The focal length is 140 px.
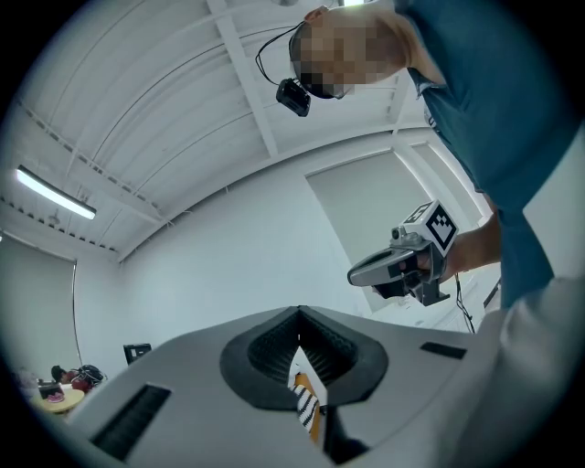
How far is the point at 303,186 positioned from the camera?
1.365 m

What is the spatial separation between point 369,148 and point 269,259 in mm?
1710

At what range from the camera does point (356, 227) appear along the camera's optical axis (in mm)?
1171

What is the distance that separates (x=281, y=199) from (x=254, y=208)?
12.04 inches

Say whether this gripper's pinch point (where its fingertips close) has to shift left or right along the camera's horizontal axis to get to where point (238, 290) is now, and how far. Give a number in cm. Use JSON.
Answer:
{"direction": "left", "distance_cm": 54.0}

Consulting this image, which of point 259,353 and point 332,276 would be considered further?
point 332,276

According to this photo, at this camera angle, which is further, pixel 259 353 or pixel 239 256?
pixel 239 256

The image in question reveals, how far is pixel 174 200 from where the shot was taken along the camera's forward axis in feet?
4.982

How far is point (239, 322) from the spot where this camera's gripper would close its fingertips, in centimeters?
5.6

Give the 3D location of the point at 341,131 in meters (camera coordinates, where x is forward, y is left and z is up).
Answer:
(1.353, -0.560, 1.214)

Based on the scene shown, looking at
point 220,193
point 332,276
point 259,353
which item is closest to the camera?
point 259,353

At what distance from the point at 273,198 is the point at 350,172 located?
870 millimetres

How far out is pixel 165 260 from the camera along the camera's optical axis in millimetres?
1558

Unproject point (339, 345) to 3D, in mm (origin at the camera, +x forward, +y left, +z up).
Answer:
(57, -23, -56)

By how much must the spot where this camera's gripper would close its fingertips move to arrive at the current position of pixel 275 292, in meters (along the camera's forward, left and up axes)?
(1.022, 0.164, -0.446)

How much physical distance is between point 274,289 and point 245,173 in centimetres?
127.7

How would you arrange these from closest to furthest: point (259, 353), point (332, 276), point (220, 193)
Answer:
1. point (259, 353)
2. point (332, 276)
3. point (220, 193)

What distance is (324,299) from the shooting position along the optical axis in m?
1.037

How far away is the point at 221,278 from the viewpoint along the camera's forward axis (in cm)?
129.7

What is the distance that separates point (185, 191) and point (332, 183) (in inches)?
71.34

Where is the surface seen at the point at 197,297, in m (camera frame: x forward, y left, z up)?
(1.319, 1.100, -0.729)

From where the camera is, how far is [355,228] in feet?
3.836

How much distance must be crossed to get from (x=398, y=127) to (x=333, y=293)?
2.228 meters

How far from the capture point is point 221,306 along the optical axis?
122.5 cm

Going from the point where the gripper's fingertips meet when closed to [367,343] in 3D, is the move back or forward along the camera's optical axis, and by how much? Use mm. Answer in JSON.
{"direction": "back", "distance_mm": 61}

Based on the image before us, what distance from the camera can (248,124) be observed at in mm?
1082

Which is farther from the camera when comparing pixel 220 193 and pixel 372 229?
pixel 220 193
